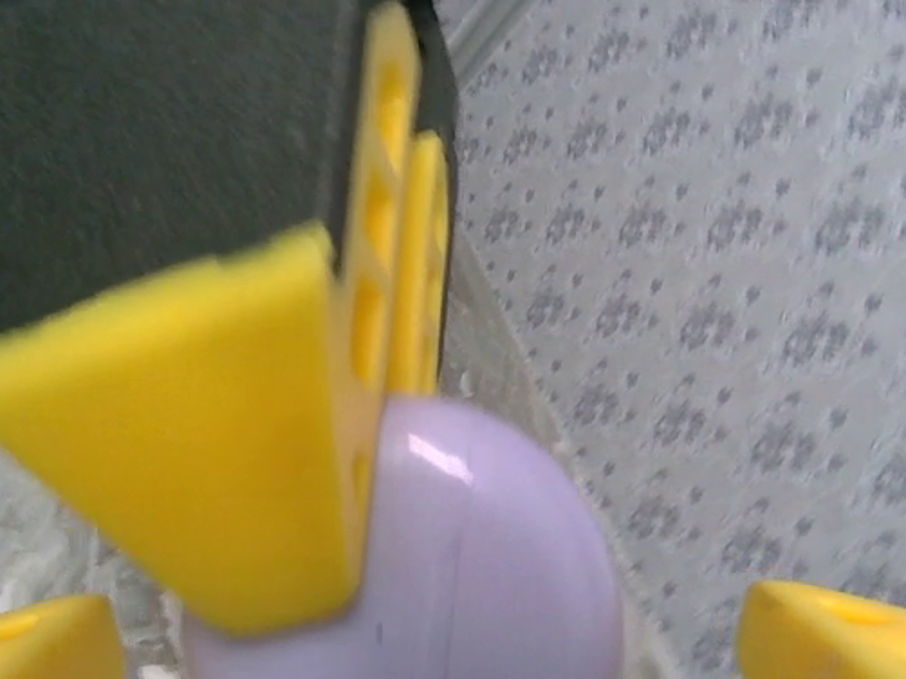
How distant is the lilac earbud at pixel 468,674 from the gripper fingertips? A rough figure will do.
2 centimetres

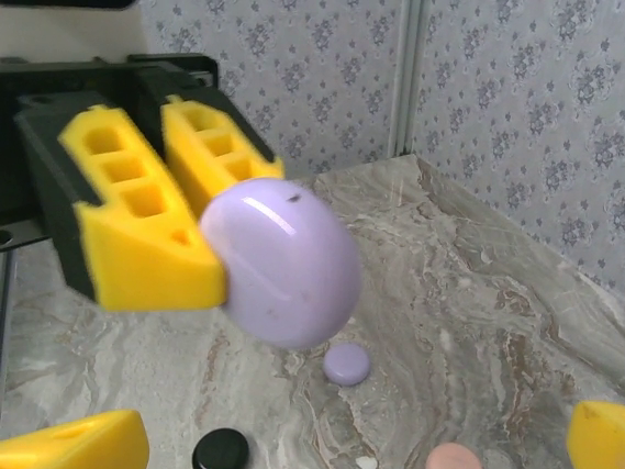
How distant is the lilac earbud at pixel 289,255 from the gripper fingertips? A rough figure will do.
4 centimetres

